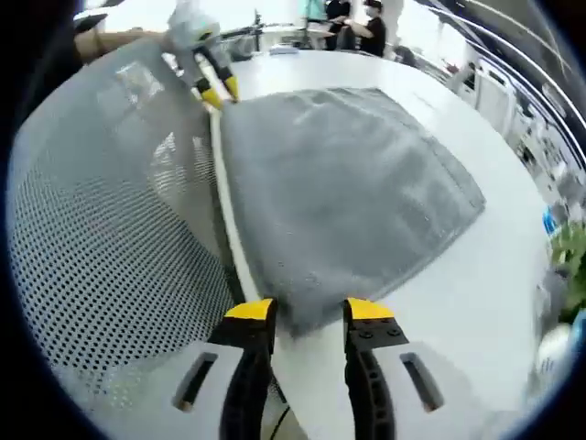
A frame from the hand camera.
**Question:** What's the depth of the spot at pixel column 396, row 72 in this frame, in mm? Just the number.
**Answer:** 588

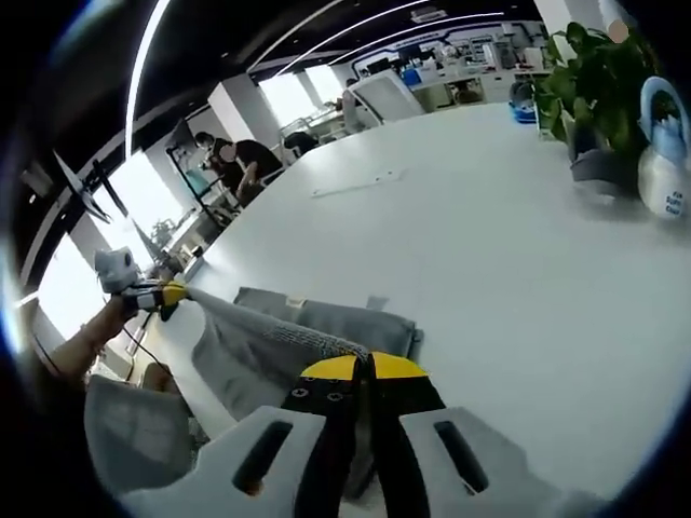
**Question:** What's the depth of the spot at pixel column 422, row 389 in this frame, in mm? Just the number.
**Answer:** 73

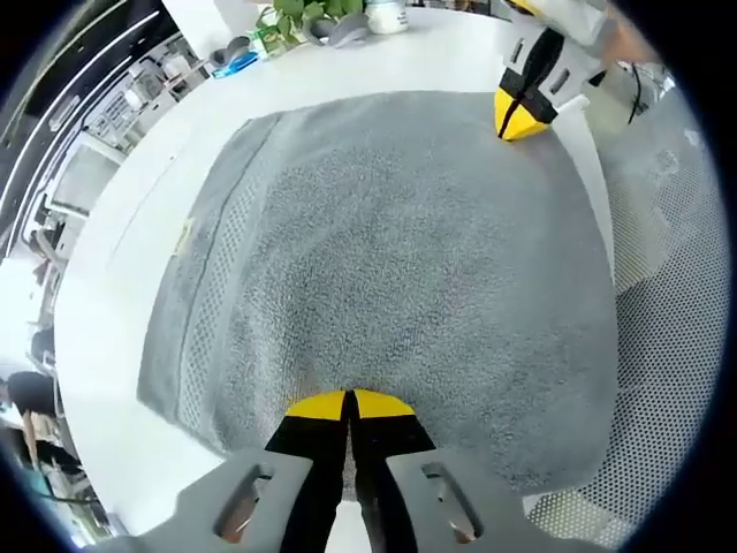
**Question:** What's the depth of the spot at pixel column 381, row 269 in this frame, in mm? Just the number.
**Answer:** 138

